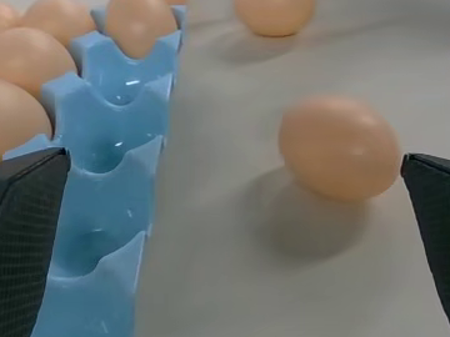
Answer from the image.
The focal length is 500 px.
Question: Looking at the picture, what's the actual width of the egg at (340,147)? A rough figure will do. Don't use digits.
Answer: Four centimetres.

